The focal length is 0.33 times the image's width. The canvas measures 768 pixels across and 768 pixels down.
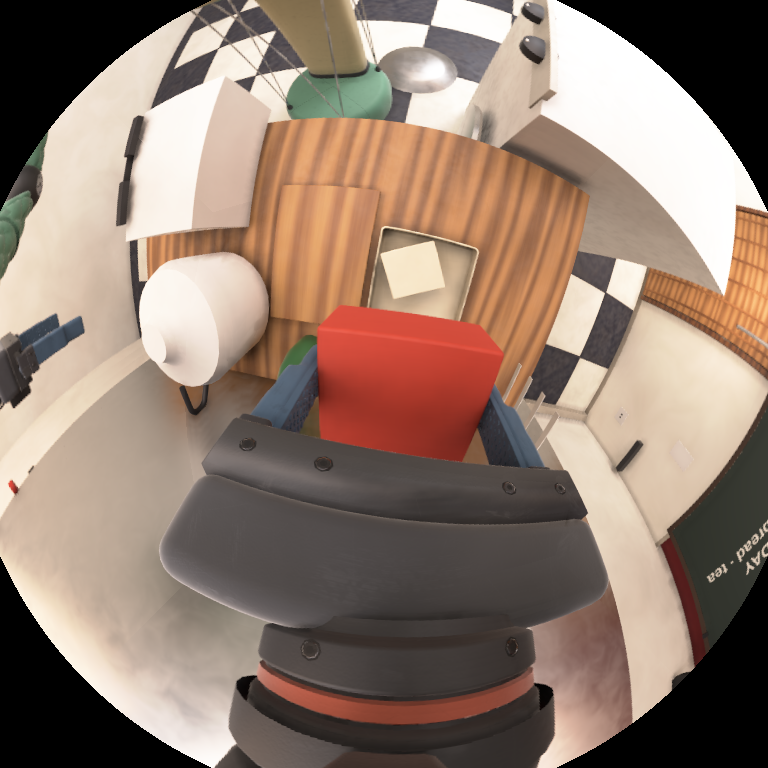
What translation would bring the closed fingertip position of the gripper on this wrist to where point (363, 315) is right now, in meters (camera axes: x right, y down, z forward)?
(-0.023, -0.031, -0.020)

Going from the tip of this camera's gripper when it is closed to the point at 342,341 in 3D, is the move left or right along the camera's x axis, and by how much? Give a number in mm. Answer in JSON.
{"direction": "left", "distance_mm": 31}

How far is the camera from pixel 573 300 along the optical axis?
1.225 meters

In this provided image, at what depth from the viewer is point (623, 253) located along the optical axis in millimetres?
629

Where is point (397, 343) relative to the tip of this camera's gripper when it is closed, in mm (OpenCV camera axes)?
(-6, -13, -40)

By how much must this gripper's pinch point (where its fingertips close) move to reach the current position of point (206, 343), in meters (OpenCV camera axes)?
(-0.339, -0.069, 0.232)

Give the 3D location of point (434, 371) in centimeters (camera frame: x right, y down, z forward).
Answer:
(2.4, -0.6, 11.9)

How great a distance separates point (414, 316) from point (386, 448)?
7.9 cm

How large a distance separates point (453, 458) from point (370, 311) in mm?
101

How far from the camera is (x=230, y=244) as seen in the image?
0.480 m

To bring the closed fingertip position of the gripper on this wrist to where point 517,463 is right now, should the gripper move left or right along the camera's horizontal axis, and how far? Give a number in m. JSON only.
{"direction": "right", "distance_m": 0.042}

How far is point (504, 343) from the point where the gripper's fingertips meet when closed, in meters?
0.519

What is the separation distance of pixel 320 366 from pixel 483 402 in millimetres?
85

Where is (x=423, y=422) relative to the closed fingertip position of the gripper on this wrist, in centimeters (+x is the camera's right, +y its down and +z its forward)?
(1.0, 2.6, -1.7)

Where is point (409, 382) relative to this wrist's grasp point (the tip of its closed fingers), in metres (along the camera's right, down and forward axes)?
(0.001, 0.005, -0.030)

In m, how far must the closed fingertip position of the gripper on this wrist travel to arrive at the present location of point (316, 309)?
0.465

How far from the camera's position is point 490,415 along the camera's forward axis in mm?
124

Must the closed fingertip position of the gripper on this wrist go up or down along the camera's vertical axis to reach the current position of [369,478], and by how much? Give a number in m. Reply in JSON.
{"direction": "down", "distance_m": 0.028}

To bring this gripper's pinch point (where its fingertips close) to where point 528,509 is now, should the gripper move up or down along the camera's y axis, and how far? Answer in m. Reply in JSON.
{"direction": "down", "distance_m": 0.039}

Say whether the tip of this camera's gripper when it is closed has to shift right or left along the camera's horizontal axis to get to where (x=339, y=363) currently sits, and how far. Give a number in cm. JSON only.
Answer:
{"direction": "left", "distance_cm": 3.3}
